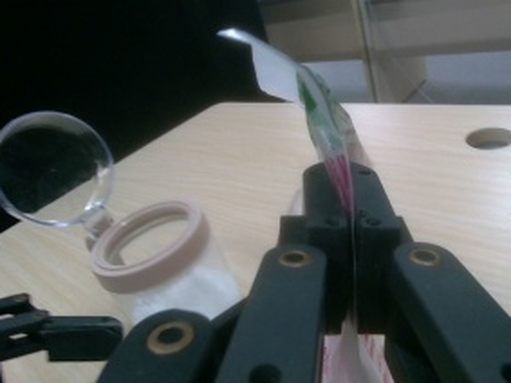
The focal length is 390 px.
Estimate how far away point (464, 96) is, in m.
1.947
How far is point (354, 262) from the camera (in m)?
0.080
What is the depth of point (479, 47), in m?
1.571
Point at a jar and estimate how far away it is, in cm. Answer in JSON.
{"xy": [161, 262], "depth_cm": 23.7}
